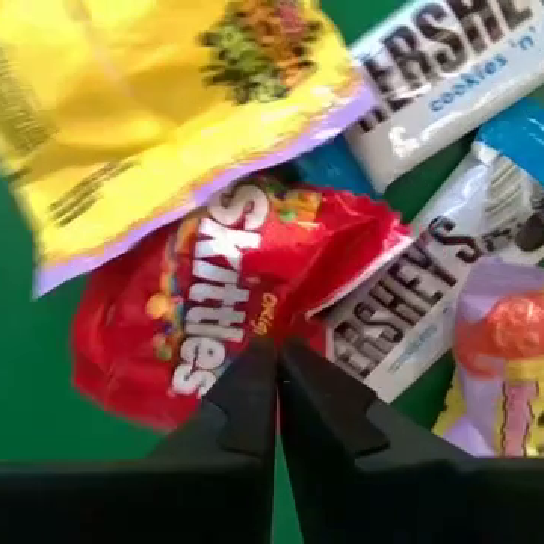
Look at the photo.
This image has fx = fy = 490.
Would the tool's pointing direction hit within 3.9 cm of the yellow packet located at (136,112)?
Nope
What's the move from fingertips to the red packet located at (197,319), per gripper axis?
Left: 1.8 cm, up: 0.8 cm, forward: 0.1 cm
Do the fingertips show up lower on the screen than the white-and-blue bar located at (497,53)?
Yep
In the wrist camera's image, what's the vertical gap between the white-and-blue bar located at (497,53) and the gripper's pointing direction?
Up: 6.2 cm
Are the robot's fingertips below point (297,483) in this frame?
Nope
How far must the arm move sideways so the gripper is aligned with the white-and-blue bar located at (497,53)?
Right: 4.1 cm
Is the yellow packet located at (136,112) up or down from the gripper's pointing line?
Up
